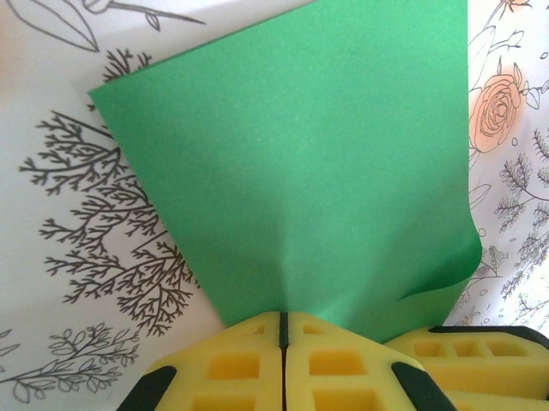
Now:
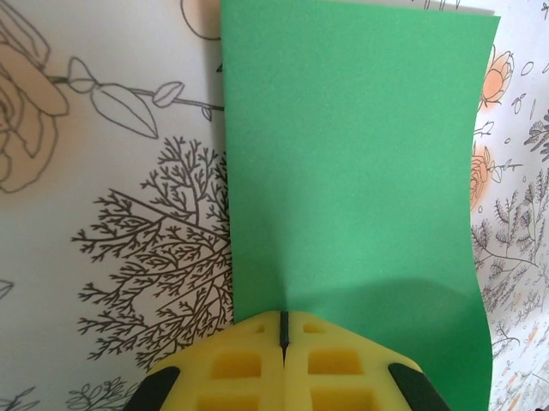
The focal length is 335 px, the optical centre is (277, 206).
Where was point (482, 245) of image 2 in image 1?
[521, 185]
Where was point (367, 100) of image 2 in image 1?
[349, 0]
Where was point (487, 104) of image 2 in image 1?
[513, 8]
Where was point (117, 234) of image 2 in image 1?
[71, 163]
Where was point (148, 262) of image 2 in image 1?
[113, 196]
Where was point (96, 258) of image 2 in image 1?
[52, 190]
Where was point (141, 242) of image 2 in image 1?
[101, 174]
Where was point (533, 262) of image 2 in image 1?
out of view
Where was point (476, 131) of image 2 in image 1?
[500, 43]
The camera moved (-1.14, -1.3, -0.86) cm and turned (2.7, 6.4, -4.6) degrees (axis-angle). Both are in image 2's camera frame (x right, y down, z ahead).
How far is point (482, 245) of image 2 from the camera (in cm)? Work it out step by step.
In image 1: (521, 185)
Lens distortion: small
With the camera's turn undone = (521, 185) rotated by (-2.7, -6.4, 4.6) degrees = (468, 219)
Disparity in y = 219 − 245 = -26 px
Pixels from centre = 219 − 206 = 13 px
Depth = (focal length × move down − pixels from centre × move ahead) / disparity = (335 × (-1.3) − 13 × (-0.86)) / (-26) = (-435.5 − (-11.18)) / (-26) = -424.32 / (-26) = 16.3 cm
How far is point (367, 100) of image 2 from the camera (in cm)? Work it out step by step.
In image 1: (349, 0)
Lens distortion: small
With the camera's turn undone = (349, 0) rotated by (-2.7, -6.4, 4.6) degrees = (324, 30)
Disparity in y = 30 − 100 = -70 px
Pixels from centre = 30 − 206 = -176 px
Depth = (focal length × move down − pixels from centre × move ahead) / disparity = (335 × (-1.3) − (-176) × (-0.86)) / (-70) = (-435.5 − 151.36) / (-70) = -586.86 / (-70) = 8.4 cm
